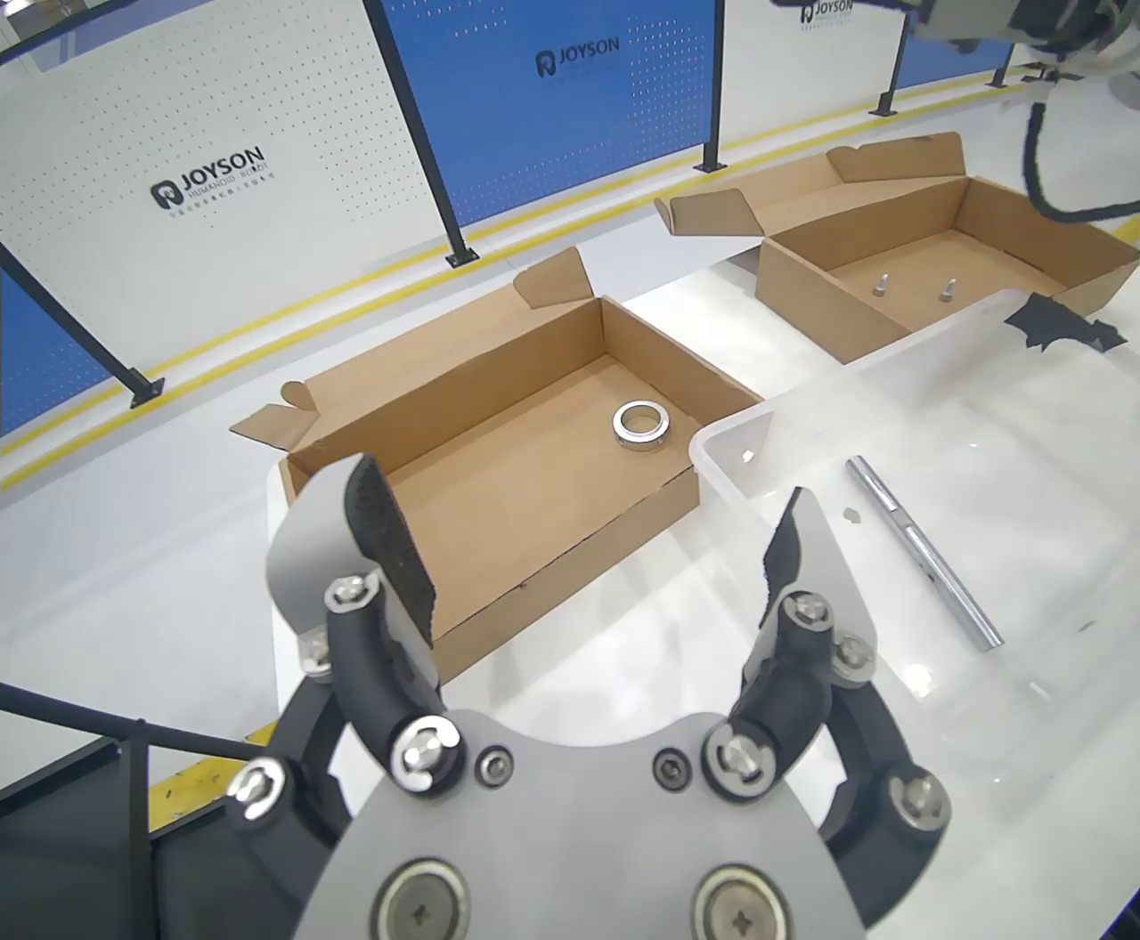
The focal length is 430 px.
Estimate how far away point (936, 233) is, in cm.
51.0
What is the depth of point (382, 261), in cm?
166.9
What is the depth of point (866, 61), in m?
1.975
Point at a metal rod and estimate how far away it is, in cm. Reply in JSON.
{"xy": [921, 552], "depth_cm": 27.5}
